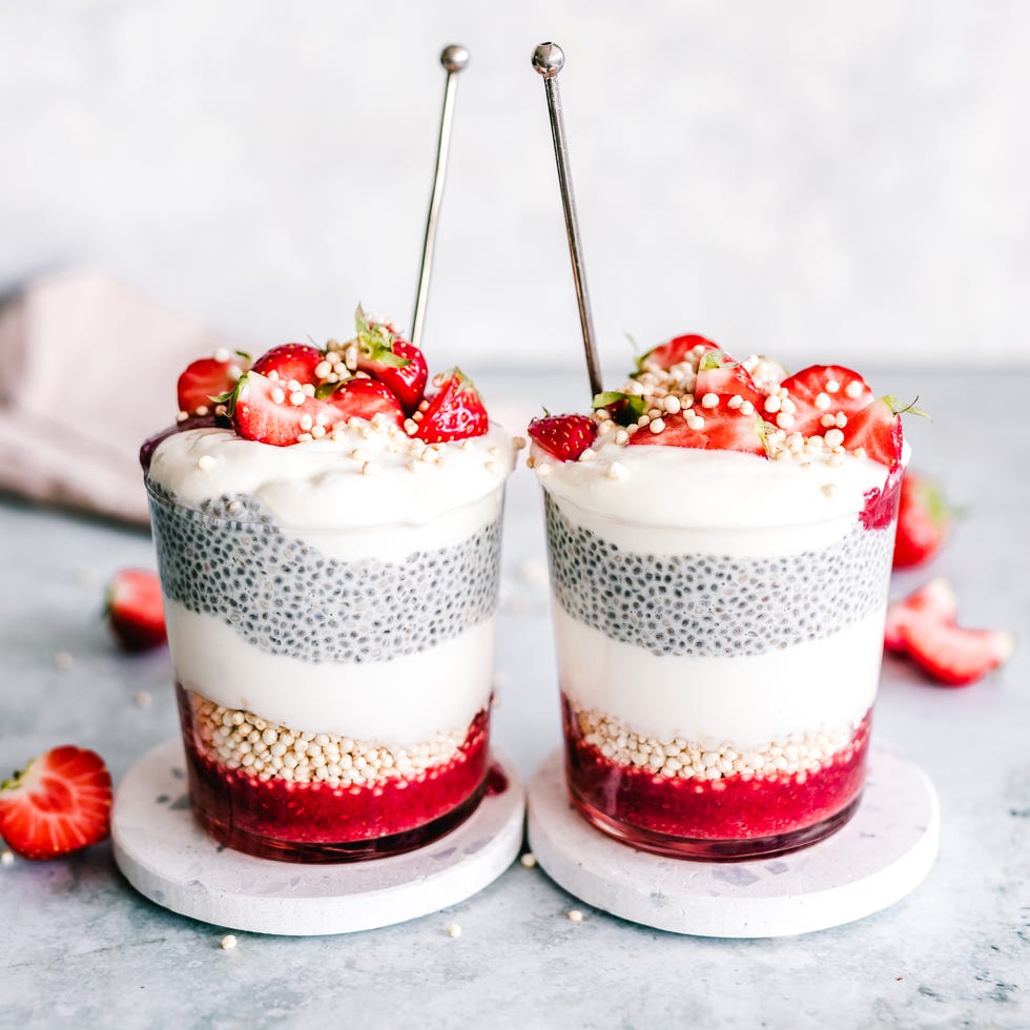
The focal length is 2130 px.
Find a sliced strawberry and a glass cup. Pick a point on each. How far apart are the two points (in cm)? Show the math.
Sliced strawberry: pixel (709, 430), depth ≈ 51.0 cm
Glass cup: pixel (330, 674), depth ≈ 51.5 cm
Difference across the image ≈ 10.9 cm
Depth difference = 51.5 - 51.0 = 0.5 cm
Total distance = sqrt(difference across the image^2 + depth difference^2) = sqrt(10.9^2 + 0.5^2) = 10.9 cm
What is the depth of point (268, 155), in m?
0.937
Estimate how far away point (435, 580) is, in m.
0.516
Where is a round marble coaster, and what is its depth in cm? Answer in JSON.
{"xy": [753, 883], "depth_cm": 52.7}
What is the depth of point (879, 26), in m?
0.912
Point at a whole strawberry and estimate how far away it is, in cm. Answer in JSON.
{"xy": [920, 521], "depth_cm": 75.1}
